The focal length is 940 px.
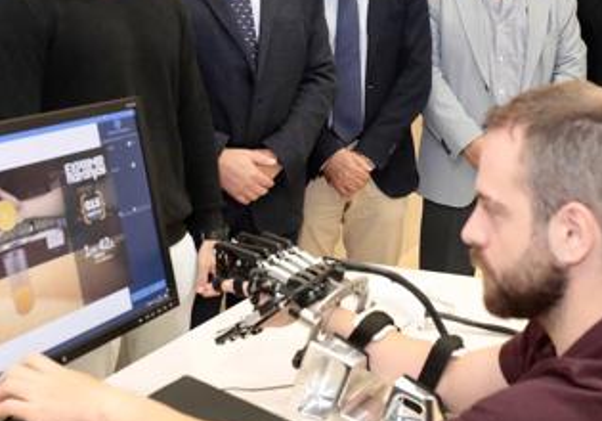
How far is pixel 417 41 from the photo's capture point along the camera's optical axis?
2881mm

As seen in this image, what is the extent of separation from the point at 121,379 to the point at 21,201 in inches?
17.5

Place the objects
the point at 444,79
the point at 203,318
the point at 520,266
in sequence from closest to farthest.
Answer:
the point at 520,266 → the point at 203,318 → the point at 444,79

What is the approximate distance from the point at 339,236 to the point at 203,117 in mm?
964

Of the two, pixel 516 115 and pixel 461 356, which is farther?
pixel 461 356

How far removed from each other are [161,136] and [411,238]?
2.94m

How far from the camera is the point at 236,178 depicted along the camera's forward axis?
8.03 ft

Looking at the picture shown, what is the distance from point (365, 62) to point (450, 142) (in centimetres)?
37

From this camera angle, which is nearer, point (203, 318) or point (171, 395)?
point (171, 395)

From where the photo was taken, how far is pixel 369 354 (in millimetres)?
1465

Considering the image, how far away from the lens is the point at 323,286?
53.3 inches

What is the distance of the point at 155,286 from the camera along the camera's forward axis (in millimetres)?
1533

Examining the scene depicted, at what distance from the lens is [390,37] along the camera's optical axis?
2876 millimetres

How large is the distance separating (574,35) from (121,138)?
1957 mm

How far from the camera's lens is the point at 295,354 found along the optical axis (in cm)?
168

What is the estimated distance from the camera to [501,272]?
3.49ft

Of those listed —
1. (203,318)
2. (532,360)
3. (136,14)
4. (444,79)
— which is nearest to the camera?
(532,360)

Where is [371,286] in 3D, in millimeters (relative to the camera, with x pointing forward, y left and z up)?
(2089, -158, -167)

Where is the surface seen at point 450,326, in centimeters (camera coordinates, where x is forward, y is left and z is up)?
(185, -29, -23)

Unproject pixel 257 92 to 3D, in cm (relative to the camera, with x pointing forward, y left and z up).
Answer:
(249, 12, 31)

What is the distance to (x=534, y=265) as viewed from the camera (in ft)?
3.42

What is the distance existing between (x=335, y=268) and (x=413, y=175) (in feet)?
5.57

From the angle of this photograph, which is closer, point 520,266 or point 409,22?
point 520,266
